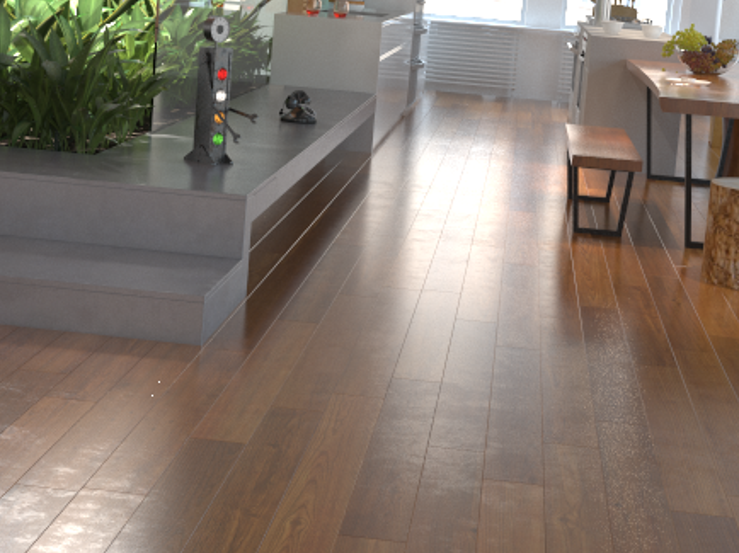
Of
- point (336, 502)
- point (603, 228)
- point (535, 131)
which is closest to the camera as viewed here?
point (336, 502)

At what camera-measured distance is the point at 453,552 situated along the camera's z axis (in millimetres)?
3147

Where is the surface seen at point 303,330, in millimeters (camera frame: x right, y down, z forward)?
(-209, 171, 4840)

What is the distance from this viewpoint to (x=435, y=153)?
9553mm

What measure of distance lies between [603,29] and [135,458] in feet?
22.5

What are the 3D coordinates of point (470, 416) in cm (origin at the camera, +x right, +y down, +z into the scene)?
(27, 37, 408)

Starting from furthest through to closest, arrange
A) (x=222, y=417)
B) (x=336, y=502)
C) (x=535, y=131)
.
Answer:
(x=535, y=131), (x=222, y=417), (x=336, y=502)

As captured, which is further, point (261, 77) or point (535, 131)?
point (535, 131)

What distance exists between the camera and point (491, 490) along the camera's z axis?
139 inches

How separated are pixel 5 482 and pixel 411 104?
355 inches

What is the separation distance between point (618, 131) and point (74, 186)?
3.73 meters

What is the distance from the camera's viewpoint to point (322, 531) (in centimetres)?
320

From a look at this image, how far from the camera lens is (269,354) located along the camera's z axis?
4527mm

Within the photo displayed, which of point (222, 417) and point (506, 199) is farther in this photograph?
point (506, 199)

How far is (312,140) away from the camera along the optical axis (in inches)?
264

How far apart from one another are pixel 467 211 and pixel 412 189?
2.09 feet

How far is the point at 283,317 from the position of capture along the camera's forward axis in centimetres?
499

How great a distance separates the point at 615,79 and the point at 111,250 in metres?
5.03

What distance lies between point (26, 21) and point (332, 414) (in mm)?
2842

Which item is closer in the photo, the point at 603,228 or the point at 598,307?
the point at 598,307

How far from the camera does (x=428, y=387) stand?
14.2 feet

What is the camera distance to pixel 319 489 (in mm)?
3442

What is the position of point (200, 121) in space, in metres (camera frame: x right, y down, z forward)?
(-0.65, -0.59, 5.72)
